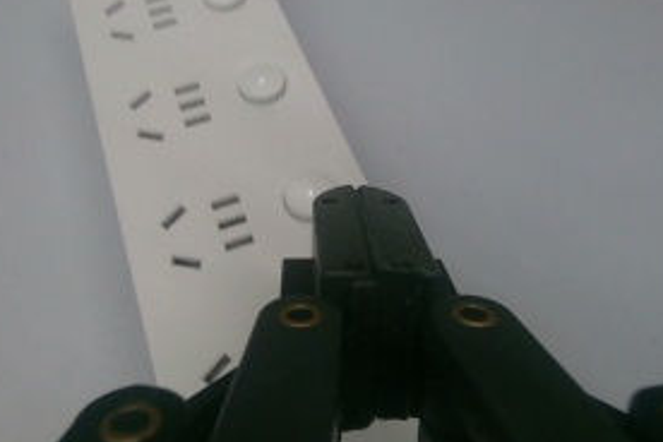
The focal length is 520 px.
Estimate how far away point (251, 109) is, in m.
0.156
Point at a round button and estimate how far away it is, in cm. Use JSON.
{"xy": [263, 80], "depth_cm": 16.0}
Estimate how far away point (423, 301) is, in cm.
7.3
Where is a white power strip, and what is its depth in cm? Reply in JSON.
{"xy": [224, 142], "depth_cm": 15.0}
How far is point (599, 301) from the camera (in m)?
0.162
